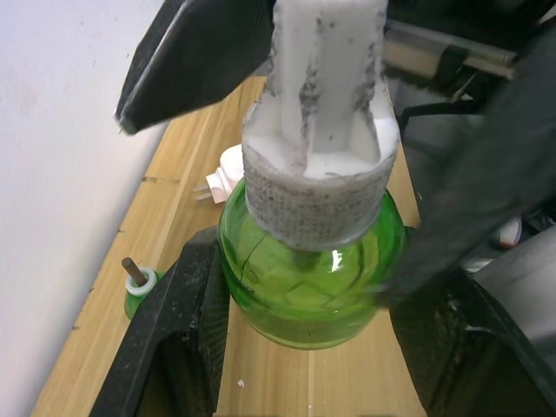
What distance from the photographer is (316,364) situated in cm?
24.3

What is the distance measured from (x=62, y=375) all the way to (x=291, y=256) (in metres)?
0.278

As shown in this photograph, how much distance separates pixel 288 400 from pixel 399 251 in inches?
7.83

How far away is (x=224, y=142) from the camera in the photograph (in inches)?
16.23

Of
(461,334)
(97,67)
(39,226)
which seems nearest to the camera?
(461,334)

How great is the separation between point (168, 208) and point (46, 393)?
0.179 m

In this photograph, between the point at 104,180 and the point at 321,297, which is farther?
the point at 104,180

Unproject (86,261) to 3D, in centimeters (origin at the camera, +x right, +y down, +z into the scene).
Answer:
(-19.0, 5.6, 34.0)

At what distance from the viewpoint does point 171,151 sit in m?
0.413

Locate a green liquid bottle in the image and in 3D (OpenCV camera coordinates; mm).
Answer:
(308, 277), at (6, 14, 65)

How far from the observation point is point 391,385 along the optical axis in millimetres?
231

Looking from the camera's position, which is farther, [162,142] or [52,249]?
[162,142]

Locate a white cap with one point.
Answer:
[322, 130]

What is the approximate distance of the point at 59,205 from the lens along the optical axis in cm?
31.4

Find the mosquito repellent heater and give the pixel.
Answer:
[228, 169]

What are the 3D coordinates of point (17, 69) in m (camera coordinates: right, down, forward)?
(-0.205, -0.107, 0.269)

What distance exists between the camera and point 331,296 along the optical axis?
6.7 centimetres

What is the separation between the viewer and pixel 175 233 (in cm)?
33.0

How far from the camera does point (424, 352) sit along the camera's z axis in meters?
0.070

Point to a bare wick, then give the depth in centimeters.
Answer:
(135,272), 22.8 centimeters
